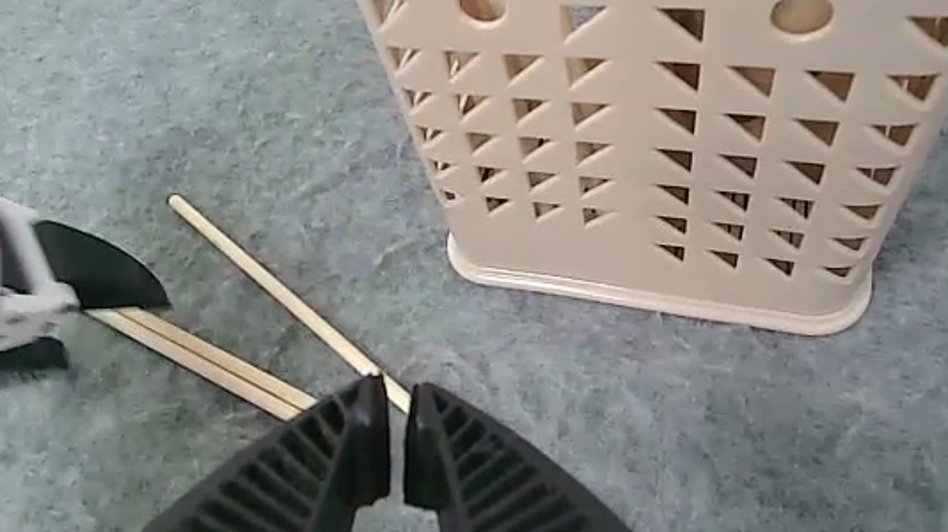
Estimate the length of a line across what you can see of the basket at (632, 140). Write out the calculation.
Real span ~ 13.4 cm
Edges: (385, 63), (947, 116)
Span in the image = sqrt((947 - 385)**2 + (116 - 63)**2) = 564 px
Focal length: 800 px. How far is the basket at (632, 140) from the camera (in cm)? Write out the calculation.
Distance from the camera = focal length * real span / span in the image = 800 * 13.4 / 564 = 19.0 cm
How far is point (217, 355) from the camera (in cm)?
30.4
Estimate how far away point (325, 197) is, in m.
0.339
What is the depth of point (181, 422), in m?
0.292
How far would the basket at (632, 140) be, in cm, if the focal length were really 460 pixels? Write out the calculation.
Distance from the camera = focal length * real span / span in the image = 460 * 13.4 / 564 = 10.9 cm
